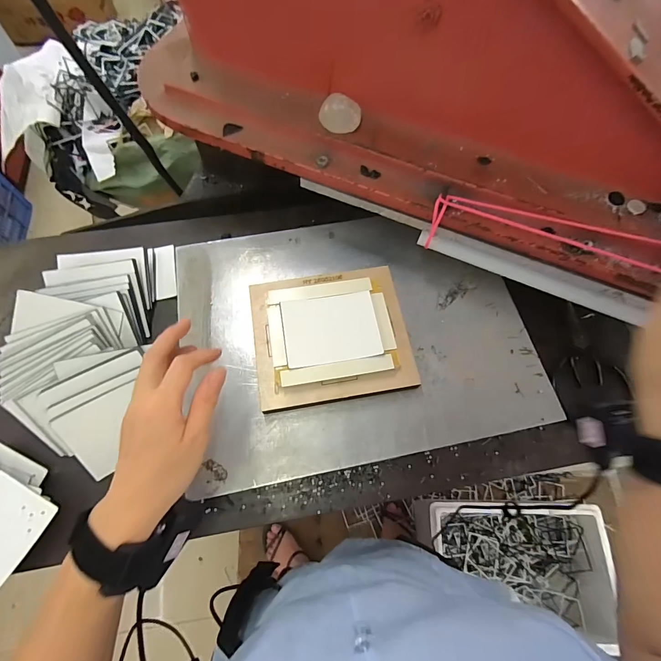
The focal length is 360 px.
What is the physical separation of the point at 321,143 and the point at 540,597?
1330 millimetres

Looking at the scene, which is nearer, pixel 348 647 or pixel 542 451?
pixel 348 647

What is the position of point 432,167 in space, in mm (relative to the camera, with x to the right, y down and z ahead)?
(116, -186, 409)

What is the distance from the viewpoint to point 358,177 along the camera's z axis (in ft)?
1.392

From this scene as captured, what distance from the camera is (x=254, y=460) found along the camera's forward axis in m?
0.386

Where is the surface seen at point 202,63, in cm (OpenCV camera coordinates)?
(-16.3, -34.1, 46.1)

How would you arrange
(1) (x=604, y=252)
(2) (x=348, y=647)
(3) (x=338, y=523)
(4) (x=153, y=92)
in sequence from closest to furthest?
(2) (x=348, y=647), (1) (x=604, y=252), (4) (x=153, y=92), (3) (x=338, y=523)

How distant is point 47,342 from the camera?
1.328 feet

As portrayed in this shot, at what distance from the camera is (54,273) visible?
0.455 meters

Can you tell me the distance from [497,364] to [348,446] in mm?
204

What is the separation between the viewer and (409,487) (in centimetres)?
40.5

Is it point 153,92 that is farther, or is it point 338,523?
point 338,523

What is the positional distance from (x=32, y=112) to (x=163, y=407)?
990 mm

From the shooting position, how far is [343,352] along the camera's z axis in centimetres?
40.5

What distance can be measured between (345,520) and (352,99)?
1180 millimetres

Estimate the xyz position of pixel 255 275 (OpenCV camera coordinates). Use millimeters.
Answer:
(-99, -73, 477)

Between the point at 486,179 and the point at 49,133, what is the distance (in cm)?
108.9

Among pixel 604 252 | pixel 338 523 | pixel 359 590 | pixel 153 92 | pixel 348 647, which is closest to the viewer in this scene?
pixel 348 647

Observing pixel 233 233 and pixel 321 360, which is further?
pixel 233 233

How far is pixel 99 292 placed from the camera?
43.7cm

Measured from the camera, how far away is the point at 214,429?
405 millimetres

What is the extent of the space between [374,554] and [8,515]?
392 mm

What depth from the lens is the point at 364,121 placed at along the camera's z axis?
434 mm
